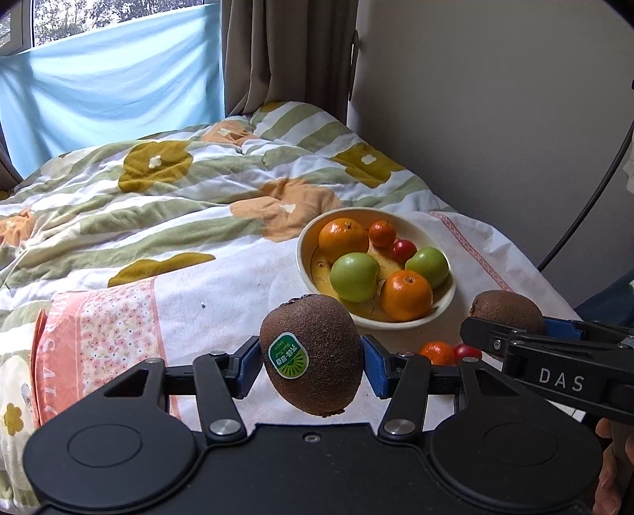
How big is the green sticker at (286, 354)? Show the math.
Physical size ~ 1.9 cm
Opposite edges: (275, 340), (302, 374)
Apparent size = sqrt((302 - 275)**2 + (374 - 340)**2) = 43 px
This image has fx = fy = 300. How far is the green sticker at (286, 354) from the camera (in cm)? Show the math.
Distance from the camera = focal length * physical size / apparent size = 300 * 1.9 / 43 = 13.3 cm
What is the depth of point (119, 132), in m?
1.041
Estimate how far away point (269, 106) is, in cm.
106.2
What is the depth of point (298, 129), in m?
1.002
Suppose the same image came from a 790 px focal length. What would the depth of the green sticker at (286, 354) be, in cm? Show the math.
Distance from the camera = focal length * physical size / apparent size = 790 * 1.9 / 43 = 34.9 cm
